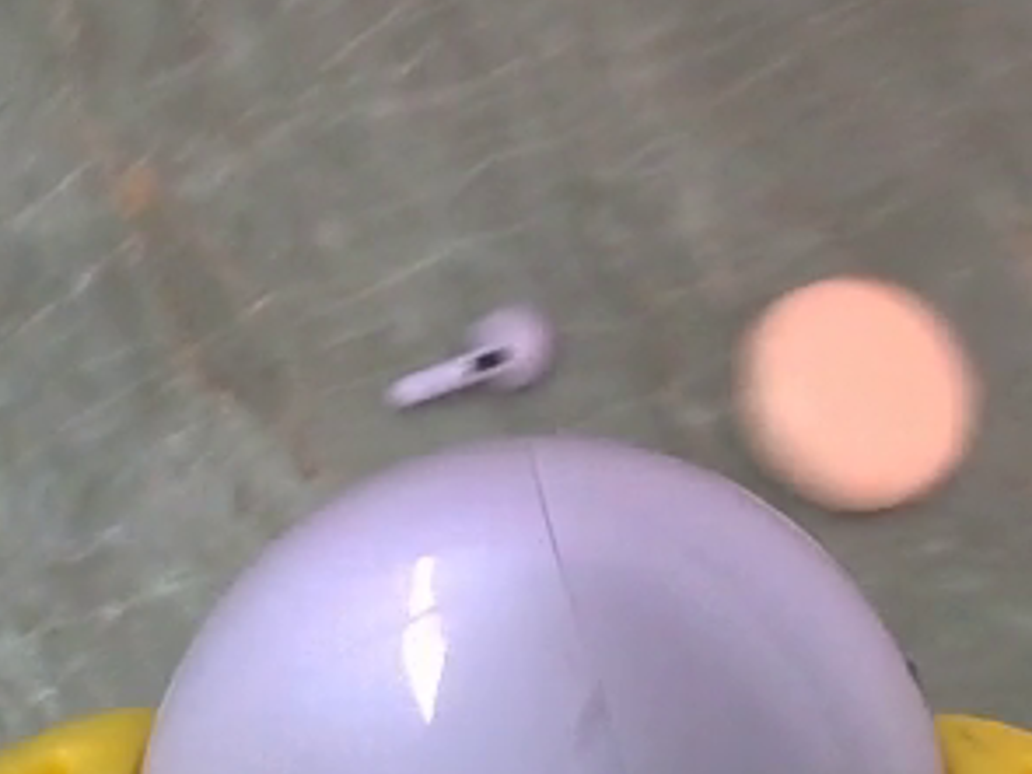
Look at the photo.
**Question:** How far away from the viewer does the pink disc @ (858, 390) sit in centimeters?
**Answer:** approx. 28.0 centimeters

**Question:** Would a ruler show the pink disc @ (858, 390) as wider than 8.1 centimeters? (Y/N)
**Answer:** N

